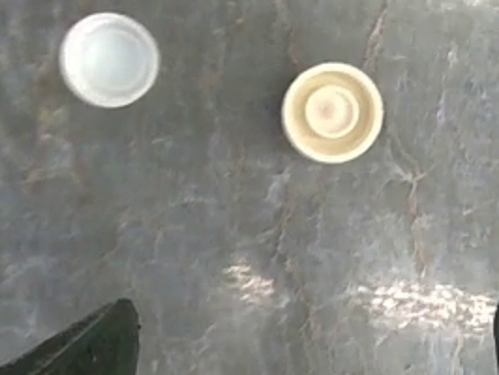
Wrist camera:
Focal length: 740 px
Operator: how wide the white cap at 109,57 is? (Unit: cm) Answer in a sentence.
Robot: The white cap at 109,57 is roughly 3.2 centimetres across.
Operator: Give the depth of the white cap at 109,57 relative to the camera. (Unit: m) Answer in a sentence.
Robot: The z-distance from the camera to the white cap at 109,57 is 0.246 metres.
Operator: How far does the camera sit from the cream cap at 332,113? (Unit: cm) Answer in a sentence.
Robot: The cream cap at 332,113 sits 24.4 centimetres from the camera.
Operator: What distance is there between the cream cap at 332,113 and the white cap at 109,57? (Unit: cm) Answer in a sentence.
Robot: The 3D distance between the cream cap at 332,113 and the white cap at 109,57 comes to 7.7 centimetres.
